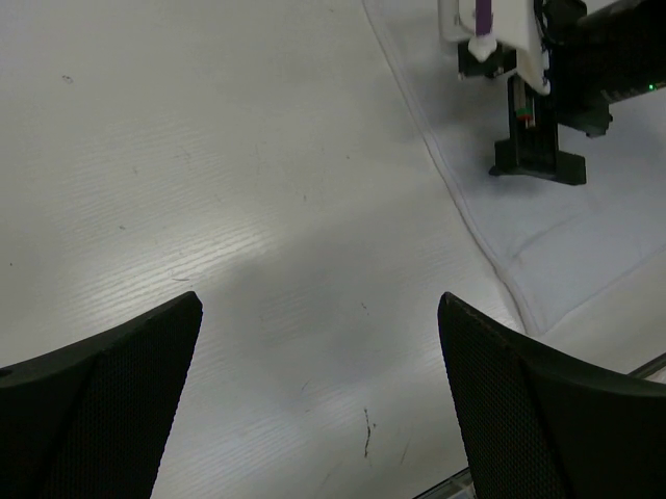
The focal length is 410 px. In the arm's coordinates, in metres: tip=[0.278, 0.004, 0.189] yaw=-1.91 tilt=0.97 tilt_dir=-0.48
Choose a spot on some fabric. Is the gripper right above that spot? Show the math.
Fabric: at (558, 243)
Where the gripper would land: (279, 289)
Offset right in the picture ≈ 0.261 m
Offset up in the picture ≈ 0.045 m
Picture right, in the arm's axes = (cos(yaw), sin(yaw)) = (cos(-1.91), sin(-1.91)) = (-0.333, -0.943)
Picture up, in the arm's axes = (-sin(yaw), cos(yaw)) = (0.943, -0.333)
Move = offset right * picture right + offset up * picture up = 0.261 * (-0.333, -0.943) + 0.045 * (0.943, -0.333) = (-0.044, -0.261) m
New position = tip + move = (0.278, 0.004) + (-0.044, -0.261) = (0.234, -0.257) m
Length of the move = sqrt((-0.044)^2 + (-0.261)^2) = 0.265 m
Lined up (within 0.02 m)? 0.265 >= 0.02, so no
